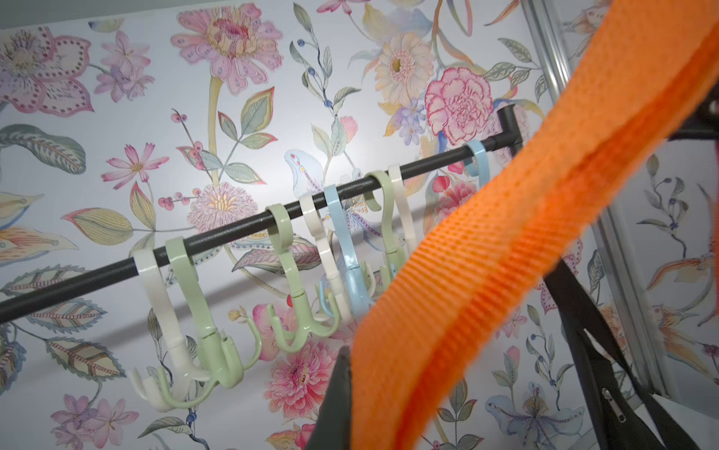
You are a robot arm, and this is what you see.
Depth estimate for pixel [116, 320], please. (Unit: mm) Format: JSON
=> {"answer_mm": 359}
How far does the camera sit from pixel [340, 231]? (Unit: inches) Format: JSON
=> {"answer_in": 10}
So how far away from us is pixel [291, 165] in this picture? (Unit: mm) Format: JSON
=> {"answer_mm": 439}
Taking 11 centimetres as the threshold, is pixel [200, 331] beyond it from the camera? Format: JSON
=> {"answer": true}
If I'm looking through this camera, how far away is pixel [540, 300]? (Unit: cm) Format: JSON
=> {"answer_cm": 54}
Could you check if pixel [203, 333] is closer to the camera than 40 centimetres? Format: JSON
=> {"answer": true}
